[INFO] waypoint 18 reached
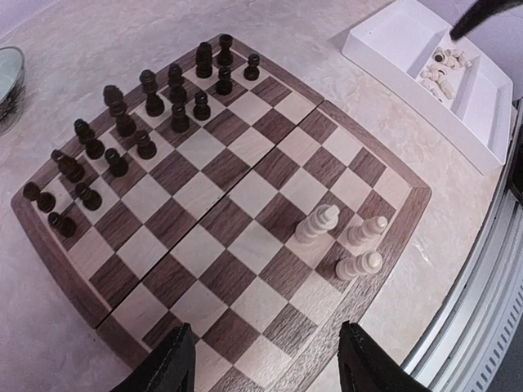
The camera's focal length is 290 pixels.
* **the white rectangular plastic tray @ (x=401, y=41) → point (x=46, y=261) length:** 0.536 m.
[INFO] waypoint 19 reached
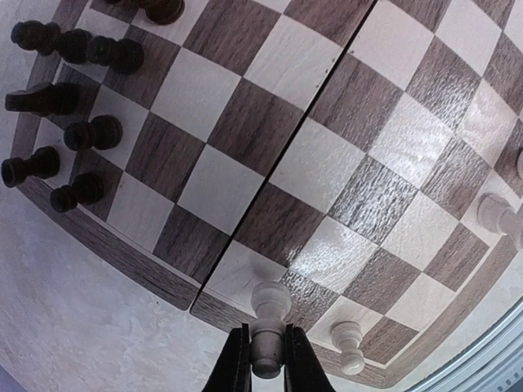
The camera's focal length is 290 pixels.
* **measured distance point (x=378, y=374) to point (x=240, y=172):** 0.149 m.
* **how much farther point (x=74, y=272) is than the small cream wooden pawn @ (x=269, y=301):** 0.065 m.
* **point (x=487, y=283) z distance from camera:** 0.124 m.
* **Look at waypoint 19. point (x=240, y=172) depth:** 0.118 m.
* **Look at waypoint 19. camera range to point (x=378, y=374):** 0.147 m.
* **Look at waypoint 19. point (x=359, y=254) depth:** 0.124 m.
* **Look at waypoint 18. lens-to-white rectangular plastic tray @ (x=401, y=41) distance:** 0.382 m.
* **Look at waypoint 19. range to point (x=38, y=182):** 0.130 m.
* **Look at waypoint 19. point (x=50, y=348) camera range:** 0.215 m.
